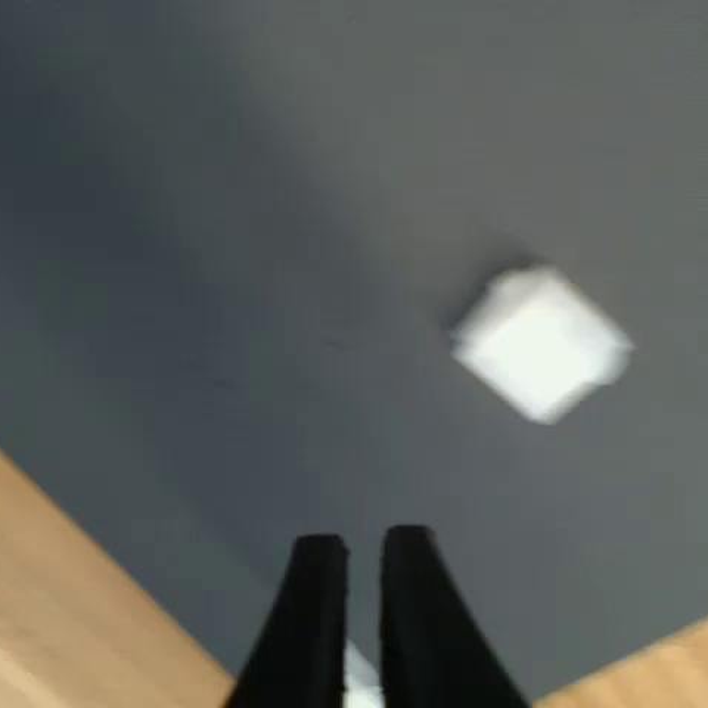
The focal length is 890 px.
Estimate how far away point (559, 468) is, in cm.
20.0
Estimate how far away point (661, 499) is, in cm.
20.5
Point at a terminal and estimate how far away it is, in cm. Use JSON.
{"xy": [542, 344], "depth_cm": 18.1}
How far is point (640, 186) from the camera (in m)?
0.173
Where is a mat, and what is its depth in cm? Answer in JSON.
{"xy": [217, 223], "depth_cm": 17.3}
